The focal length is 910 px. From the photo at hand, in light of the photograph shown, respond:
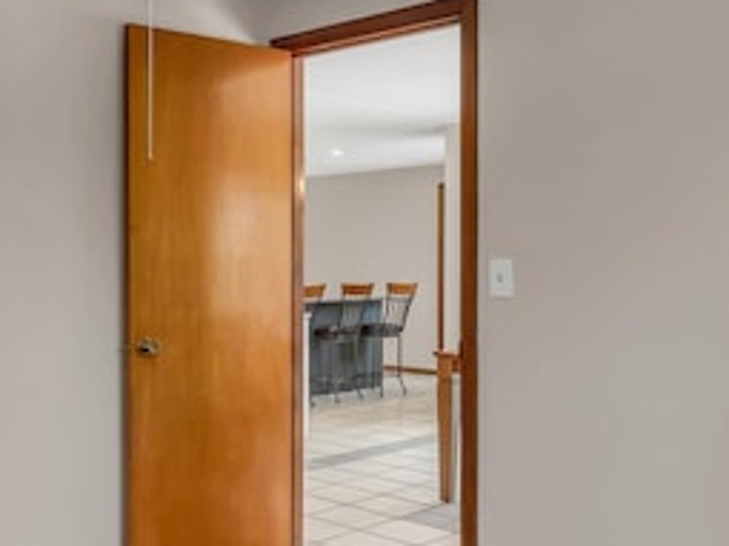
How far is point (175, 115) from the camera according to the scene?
3.10 meters

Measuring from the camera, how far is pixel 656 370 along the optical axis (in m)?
2.66

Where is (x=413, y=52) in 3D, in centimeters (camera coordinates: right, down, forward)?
(21, -105, 451)

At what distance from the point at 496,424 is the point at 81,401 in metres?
1.34

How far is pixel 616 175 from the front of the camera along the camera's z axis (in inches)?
107

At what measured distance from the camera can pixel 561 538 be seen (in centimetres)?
282

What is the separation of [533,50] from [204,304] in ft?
4.47

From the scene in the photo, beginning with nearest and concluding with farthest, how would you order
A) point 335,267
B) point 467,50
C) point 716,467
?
point 716,467, point 467,50, point 335,267

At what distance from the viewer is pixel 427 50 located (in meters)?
4.45

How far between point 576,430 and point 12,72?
6.59ft

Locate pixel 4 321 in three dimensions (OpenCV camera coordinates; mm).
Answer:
(-1112, 149, 2671)

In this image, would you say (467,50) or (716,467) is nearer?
(716,467)

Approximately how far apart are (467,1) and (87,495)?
203 centimetres

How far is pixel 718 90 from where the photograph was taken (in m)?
2.56

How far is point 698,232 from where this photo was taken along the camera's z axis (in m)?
2.58

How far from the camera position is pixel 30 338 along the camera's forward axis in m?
2.74

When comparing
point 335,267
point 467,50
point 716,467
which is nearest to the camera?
point 716,467

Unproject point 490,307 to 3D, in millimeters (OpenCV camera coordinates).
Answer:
(379, 111, 2977)

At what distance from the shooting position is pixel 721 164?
255 centimetres

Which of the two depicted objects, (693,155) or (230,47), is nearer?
(693,155)

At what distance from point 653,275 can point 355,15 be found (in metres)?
1.40

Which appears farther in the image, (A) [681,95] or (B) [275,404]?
(B) [275,404]

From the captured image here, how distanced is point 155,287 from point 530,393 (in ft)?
4.13
